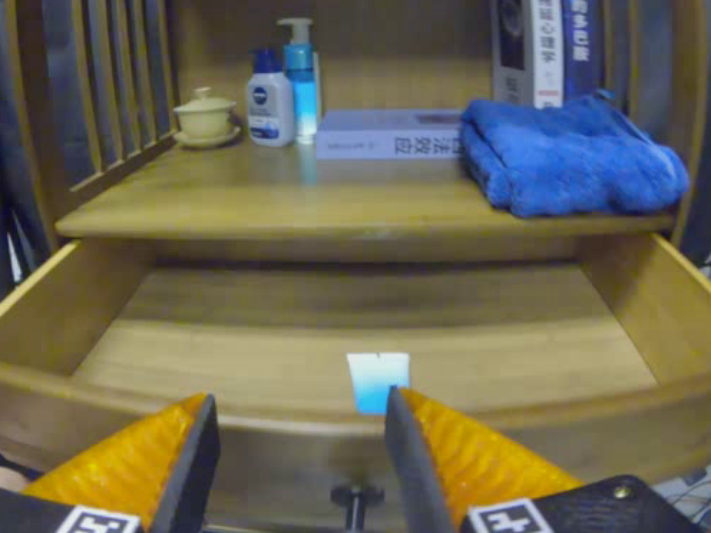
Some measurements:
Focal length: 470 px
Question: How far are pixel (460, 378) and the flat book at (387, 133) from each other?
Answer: Approx. 11.8 inches.

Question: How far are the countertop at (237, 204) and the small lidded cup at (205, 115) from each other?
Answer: Approx. 9.5 inches.

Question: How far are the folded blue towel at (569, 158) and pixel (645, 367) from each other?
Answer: Approx. 8.7 inches.

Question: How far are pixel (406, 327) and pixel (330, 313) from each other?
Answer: Approx. 2.9 inches.

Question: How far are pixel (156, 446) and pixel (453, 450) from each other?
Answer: Approx. 3.0 inches.

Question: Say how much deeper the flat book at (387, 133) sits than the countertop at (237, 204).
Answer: Approx. 4.1 inches.

